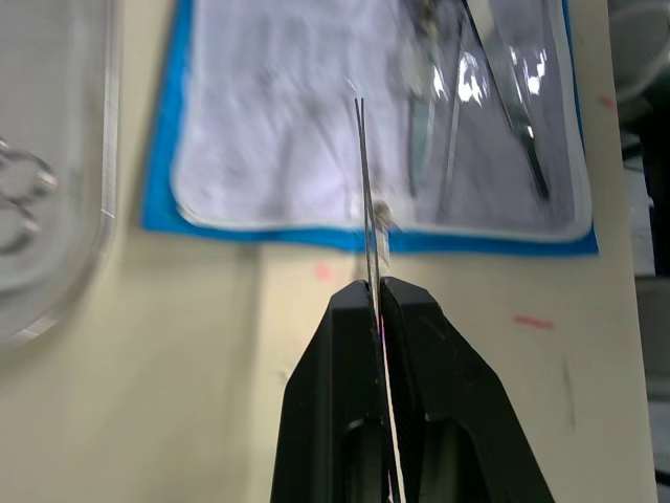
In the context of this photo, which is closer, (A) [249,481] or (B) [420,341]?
(B) [420,341]

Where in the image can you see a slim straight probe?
[365,189]

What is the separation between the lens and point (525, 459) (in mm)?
56

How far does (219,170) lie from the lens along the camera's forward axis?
16.3cm

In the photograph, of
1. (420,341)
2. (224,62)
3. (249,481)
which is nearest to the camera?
(420,341)

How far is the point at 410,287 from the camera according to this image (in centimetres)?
9.0

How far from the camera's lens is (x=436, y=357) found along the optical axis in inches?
2.66

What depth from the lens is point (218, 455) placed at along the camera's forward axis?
0.496 ft

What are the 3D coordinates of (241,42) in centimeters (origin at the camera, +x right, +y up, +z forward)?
(-4.0, 8.8, 17.7)

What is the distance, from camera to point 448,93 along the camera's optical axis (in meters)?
0.185

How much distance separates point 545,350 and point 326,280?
9.4cm

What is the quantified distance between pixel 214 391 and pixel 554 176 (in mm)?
165

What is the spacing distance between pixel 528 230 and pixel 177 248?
0.144 m

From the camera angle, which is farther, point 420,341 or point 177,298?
point 177,298

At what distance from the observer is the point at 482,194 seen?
176mm

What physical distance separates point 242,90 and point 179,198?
0.181 feet

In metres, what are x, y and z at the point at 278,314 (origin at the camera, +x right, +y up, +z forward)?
(-0.022, -0.026, 0.163)

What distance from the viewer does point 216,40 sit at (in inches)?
6.93
